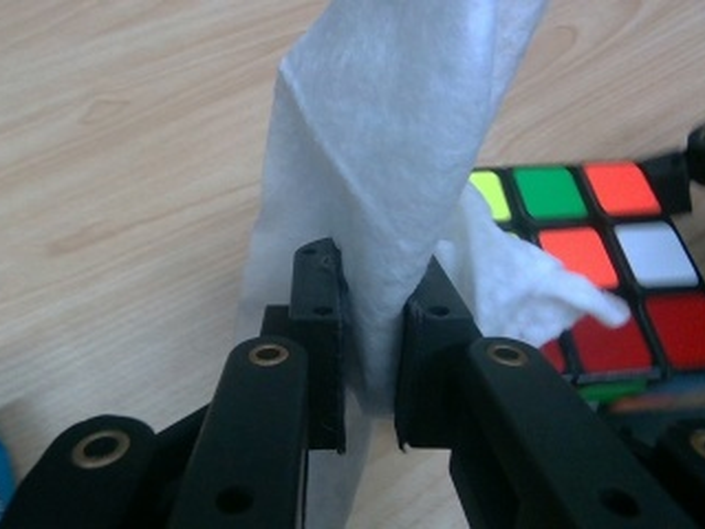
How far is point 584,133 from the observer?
0.210 meters

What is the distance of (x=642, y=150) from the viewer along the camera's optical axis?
208 millimetres

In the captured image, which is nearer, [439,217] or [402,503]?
[439,217]

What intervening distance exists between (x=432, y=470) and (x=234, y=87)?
0.170 m

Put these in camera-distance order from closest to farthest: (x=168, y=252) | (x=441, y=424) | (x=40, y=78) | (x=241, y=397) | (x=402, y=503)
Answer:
(x=241, y=397) < (x=441, y=424) < (x=402, y=503) < (x=168, y=252) < (x=40, y=78)

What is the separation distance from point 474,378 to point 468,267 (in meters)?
0.034

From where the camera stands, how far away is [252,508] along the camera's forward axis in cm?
4.5

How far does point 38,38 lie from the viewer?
0.211m

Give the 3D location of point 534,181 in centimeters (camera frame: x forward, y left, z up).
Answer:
(13.1, -4.8, 2.2)

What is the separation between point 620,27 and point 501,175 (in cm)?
17.4

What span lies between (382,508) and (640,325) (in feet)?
0.265

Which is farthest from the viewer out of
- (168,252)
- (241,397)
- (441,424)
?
(168,252)

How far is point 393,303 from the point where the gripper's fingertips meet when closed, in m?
0.030

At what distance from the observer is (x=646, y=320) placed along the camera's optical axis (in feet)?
0.371

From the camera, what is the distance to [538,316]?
96 mm

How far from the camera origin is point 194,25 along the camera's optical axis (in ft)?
0.732

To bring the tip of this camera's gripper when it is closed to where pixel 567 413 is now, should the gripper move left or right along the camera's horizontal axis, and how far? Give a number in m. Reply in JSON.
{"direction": "right", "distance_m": 0.024}

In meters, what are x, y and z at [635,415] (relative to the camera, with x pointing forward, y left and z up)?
(0.104, -0.059, -0.032)

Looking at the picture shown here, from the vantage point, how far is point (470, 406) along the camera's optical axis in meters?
0.070

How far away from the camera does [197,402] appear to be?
0.462 ft

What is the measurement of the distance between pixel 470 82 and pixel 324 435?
0.192 ft

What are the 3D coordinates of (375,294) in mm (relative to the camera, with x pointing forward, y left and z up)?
(83, -4, -5)

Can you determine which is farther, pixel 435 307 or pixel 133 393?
pixel 133 393

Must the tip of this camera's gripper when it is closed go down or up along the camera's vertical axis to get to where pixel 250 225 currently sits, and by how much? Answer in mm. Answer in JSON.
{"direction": "up", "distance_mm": 21}

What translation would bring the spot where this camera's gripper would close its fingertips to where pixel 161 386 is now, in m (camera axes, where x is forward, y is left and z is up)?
(0.029, 0.060, -0.031)

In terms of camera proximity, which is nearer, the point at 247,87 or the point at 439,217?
the point at 439,217
